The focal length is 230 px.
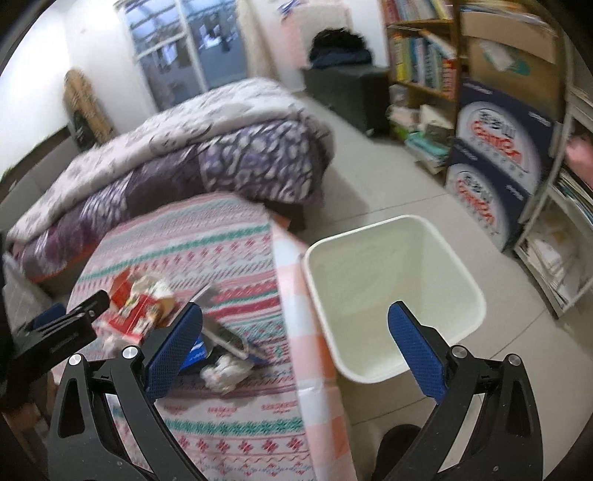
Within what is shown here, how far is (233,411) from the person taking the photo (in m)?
0.204

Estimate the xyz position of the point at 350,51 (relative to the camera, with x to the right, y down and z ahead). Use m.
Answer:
(0.414, -1.466, 1.263)

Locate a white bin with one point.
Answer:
(393,296)

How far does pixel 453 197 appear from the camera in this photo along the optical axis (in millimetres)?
740

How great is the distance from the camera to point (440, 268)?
12.72 inches

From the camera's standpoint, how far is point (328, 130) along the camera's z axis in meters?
0.650

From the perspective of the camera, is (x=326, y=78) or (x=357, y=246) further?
(x=326, y=78)

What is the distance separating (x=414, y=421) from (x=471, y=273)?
1.443 ft

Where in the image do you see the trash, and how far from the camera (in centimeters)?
(137, 307), 25.3 centimeters

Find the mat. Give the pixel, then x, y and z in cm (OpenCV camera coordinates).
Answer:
[237, 252], at (-9.9, 1.7, 37.5)

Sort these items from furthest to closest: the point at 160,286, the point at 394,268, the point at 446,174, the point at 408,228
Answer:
the point at 446,174 → the point at 394,268 → the point at 408,228 → the point at 160,286

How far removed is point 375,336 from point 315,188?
38.9cm

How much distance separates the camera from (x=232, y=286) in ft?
1.075

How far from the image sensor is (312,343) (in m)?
0.256

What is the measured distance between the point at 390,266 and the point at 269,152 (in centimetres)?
37.1

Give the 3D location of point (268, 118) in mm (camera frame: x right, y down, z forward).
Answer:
(-75, -331, 546)

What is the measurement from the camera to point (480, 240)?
0.586m

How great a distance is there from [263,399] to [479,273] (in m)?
0.660

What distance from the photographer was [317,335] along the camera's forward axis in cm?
26.5

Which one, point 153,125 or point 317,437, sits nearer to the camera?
point 317,437
